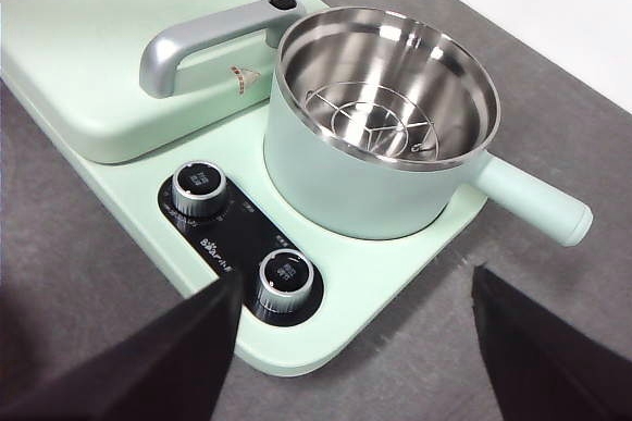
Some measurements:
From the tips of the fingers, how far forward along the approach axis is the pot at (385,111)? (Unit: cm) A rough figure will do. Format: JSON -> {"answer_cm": 26}
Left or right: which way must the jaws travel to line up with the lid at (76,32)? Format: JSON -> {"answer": "left"}
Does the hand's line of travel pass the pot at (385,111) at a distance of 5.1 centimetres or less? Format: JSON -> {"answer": true}
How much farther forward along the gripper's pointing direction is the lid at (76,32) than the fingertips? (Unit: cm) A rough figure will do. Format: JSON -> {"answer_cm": 26}
